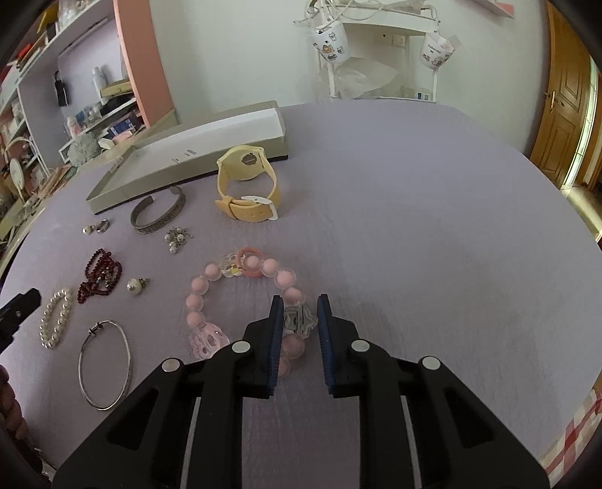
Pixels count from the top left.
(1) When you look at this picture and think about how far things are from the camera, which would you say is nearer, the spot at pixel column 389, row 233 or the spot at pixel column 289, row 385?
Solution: the spot at pixel column 289, row 385
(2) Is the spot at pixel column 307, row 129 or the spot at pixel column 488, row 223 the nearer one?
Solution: the spot at pixel column 488, row 223
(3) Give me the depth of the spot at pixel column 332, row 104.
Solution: 389 mm
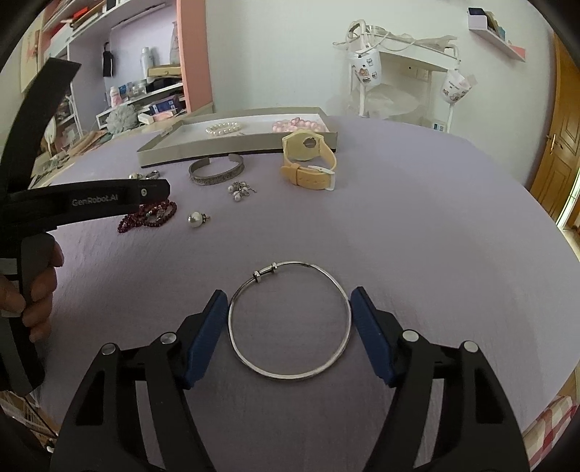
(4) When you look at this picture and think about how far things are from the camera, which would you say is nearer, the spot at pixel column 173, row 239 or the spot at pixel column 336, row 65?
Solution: the spot at pixel column 173, row 239
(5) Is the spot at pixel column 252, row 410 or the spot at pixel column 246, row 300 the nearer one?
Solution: the spot at pixel column 252, row 410
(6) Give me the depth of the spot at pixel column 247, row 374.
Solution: 95 mm
